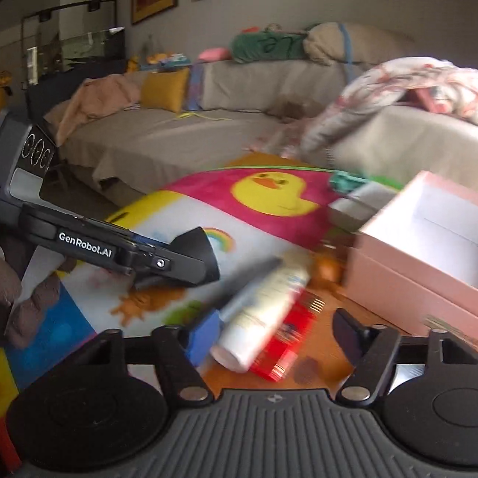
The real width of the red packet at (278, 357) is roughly 0.8 inches.
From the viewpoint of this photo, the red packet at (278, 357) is 6.7 inches away.
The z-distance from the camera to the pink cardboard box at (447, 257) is 10.6 inches.
